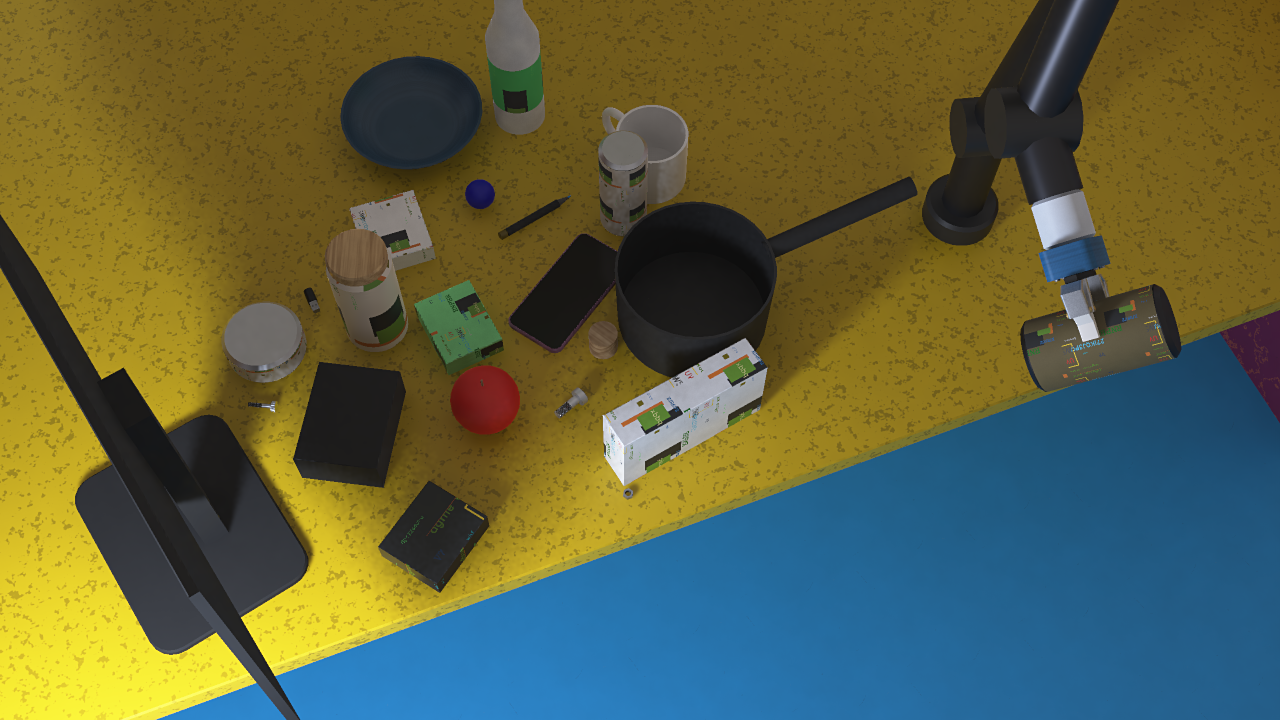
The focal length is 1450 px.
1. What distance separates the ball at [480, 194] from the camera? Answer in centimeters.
163 cm.
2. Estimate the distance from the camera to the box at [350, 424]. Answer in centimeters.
148 cm.
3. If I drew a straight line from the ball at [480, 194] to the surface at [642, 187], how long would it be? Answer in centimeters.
19 cm.
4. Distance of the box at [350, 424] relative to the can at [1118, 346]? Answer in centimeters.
75 cm.
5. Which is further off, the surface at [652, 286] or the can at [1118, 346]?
The surface at [652, 286].
